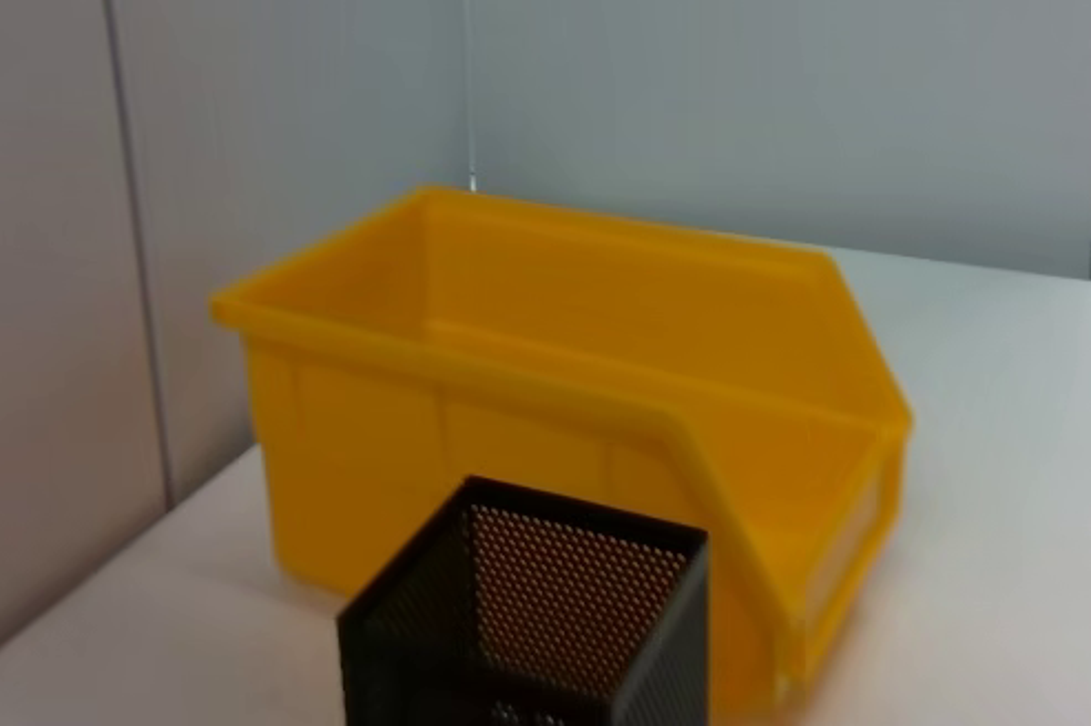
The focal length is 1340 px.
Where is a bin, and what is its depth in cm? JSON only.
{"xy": [567, 417], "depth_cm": 41.5}
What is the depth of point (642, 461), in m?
0.407
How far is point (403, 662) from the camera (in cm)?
31.6
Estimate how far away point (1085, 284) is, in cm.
77.3
